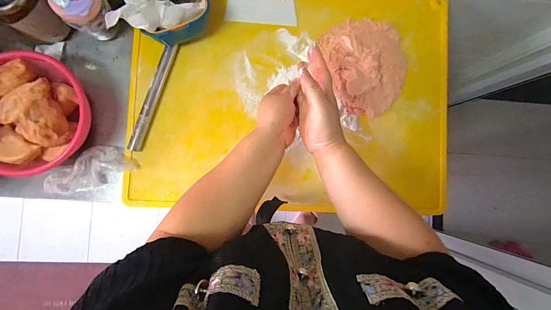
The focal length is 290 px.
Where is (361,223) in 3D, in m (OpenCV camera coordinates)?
(0.119, 0.094, 0.399)

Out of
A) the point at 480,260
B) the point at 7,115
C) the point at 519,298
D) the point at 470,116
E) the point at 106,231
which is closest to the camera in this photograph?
the point at 7,115

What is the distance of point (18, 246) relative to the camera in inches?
52.39

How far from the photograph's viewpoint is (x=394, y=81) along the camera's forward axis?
62.4cm

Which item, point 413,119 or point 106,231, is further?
point 106,231

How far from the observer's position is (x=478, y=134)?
71.51 inches

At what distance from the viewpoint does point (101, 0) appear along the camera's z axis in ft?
1.698

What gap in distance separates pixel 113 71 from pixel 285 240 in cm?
50.7

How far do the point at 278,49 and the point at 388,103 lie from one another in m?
0.266

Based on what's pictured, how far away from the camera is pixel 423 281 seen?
0.969 feet

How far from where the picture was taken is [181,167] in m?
0.599

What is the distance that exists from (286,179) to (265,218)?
0.129 m

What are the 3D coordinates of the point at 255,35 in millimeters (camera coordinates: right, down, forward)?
(-44, -260, 632)

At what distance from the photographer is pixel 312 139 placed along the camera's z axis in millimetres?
425

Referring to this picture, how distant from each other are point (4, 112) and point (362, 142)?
0.671m

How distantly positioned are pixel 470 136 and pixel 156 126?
195.8 cm

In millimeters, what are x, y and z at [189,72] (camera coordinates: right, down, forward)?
(-179, -173, 603)

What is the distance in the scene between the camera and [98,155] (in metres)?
0.582

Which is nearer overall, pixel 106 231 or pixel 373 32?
pixel 373 32

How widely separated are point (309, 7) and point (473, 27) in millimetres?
628

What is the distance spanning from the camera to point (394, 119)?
2.091 feet

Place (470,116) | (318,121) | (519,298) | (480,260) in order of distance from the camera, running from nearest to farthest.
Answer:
(318,121) < (519,298) < (480,260) < (470,116)

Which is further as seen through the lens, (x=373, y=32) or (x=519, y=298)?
(x=519, y=298)
